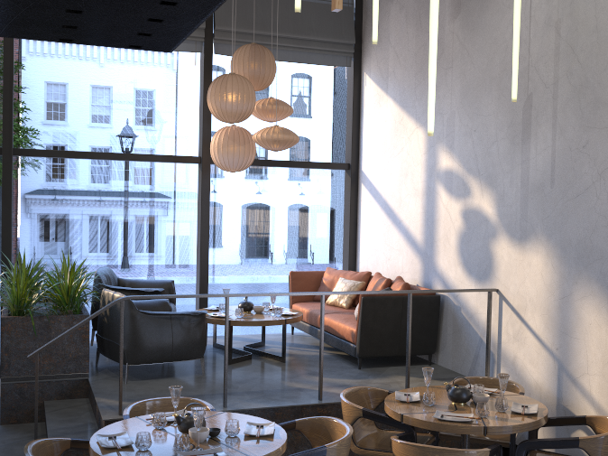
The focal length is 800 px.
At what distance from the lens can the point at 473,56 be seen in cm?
721

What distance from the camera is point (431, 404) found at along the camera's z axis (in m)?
5.31

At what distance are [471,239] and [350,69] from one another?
339 cm

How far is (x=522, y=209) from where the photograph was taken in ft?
21.1

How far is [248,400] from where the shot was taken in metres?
6.27

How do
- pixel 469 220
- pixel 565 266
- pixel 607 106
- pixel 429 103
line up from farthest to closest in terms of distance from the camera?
pixel 469 220 → pixel 565 266 → pixel 607 106 → pixel 429 103

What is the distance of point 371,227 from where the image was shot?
9.33 meters

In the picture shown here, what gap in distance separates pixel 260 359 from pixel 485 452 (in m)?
3.70

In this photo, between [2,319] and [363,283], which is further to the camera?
[363,283]

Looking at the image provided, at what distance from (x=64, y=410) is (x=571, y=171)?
442 centimetres

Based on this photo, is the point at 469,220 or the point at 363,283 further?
the point at 363,283

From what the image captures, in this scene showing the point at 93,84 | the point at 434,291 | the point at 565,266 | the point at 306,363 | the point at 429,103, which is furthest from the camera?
the point at 93,84

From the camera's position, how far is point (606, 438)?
15.5ft

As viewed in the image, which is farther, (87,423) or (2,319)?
(2,319)

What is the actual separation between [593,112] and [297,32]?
4.51 m

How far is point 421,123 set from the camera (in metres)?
8.15

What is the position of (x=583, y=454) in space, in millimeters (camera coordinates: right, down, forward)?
(2023, 1641, 5694)

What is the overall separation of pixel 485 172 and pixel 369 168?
257 centimetres

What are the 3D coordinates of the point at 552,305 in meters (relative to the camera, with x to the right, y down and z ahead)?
(1.91, 0.60, 6.06)

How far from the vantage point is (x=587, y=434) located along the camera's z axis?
5.65m

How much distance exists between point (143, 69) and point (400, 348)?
20.1m

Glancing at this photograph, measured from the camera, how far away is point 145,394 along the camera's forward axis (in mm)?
6423

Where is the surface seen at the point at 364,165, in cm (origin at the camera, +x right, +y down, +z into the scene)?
(73, -74, 953)
